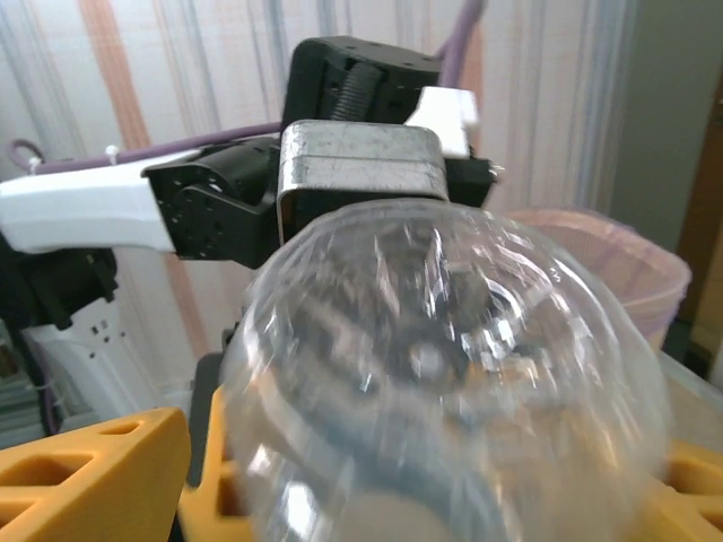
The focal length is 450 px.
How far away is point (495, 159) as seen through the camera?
78.3 centimetres

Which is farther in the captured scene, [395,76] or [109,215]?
[109,215]

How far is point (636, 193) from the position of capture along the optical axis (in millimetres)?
2243

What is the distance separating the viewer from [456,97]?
140 mm

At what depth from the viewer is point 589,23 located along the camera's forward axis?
2.346 feet

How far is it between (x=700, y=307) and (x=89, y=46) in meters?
1.026

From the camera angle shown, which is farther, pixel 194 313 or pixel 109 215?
pixel 194 313

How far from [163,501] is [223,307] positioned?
729 millimetres

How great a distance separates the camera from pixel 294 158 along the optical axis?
0.359ft

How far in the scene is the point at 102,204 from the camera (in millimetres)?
288

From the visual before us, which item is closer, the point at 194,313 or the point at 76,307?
the point at 76,307

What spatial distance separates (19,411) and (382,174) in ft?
3.221

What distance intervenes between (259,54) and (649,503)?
0.692 metres

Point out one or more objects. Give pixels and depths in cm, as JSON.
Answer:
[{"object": "bin", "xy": [633, 260], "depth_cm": 50.7}]

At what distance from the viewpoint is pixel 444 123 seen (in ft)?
0.424

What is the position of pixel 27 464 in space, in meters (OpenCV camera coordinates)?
(-0.053, 0.031, 0.070)

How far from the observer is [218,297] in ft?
2.540

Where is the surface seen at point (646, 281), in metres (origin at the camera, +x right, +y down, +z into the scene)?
(0.318, 0.015, 0.487)
